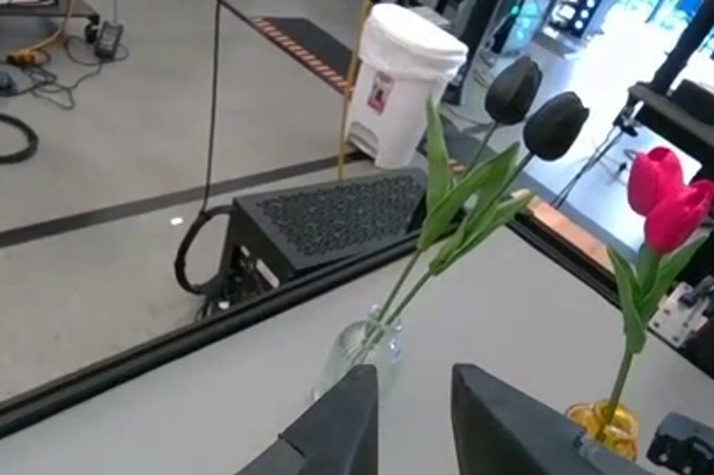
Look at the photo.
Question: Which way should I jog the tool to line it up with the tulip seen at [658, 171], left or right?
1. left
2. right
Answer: 2

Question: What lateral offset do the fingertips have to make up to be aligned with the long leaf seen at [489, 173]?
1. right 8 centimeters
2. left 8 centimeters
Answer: 1

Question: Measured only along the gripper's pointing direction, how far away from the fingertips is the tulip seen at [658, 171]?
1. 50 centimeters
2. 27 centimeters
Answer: 2

